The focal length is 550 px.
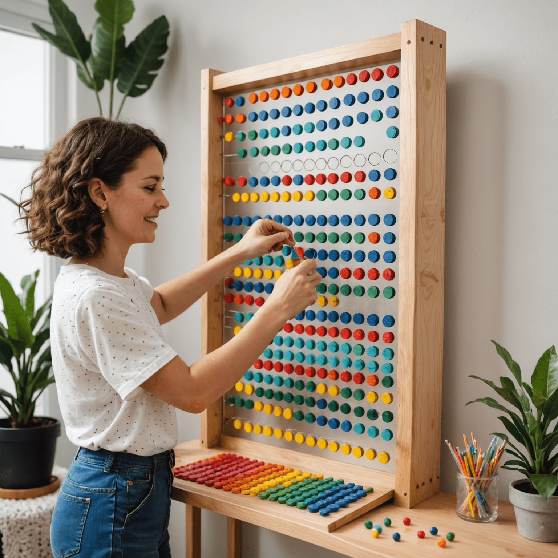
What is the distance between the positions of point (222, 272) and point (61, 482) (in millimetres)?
1070

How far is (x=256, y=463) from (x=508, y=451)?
2.29 ft

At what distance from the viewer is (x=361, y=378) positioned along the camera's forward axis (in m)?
1.48

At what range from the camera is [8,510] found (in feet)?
5.92

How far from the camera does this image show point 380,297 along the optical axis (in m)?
1.49

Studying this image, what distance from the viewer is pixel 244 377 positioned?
5.75 ft

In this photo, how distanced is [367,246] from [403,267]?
0.22 meters

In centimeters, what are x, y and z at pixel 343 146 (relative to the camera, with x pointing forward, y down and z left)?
(150, -36, -18)

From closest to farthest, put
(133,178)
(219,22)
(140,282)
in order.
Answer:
(133,178), (140,282), (219,22)

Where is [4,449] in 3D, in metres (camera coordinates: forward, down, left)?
(1.89, 0.58, 0.94)

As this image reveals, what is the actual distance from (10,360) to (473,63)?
1769 mm

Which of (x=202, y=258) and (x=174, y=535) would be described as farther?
(x=174, y=535)

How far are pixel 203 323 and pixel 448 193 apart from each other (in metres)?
0.85

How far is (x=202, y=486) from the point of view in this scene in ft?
4.67

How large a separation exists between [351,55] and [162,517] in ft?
4.05

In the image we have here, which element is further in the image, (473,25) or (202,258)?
(202,258)

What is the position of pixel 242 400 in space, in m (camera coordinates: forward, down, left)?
(1.75, 0.39, 0.12)

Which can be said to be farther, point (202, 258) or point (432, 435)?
point (202, 258)

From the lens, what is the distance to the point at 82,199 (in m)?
1.25

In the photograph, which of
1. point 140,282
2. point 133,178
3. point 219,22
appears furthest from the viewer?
point 219,22

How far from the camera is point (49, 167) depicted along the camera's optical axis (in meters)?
1.31

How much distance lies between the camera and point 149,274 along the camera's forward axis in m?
2.31

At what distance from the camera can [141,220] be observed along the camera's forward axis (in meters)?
1.32
